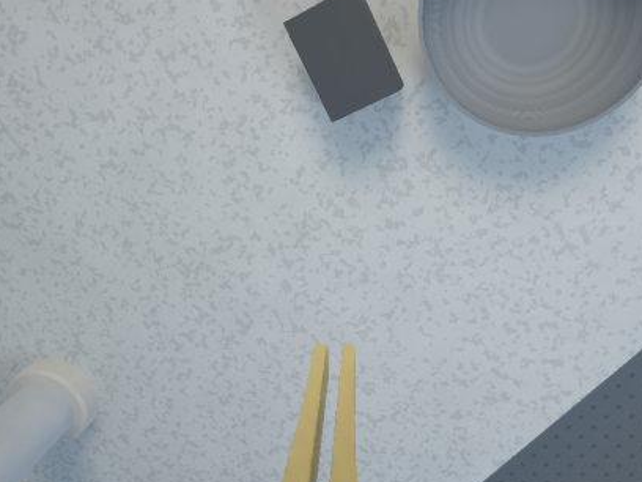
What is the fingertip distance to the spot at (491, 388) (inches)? 14.3 inches
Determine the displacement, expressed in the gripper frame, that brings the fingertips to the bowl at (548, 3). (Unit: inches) right by 5.2 inches, up by 2.0 inches, forward by 10.6 inches
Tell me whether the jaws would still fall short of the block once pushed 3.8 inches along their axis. yes
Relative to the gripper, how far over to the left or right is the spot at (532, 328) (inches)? right by 5.8 inches
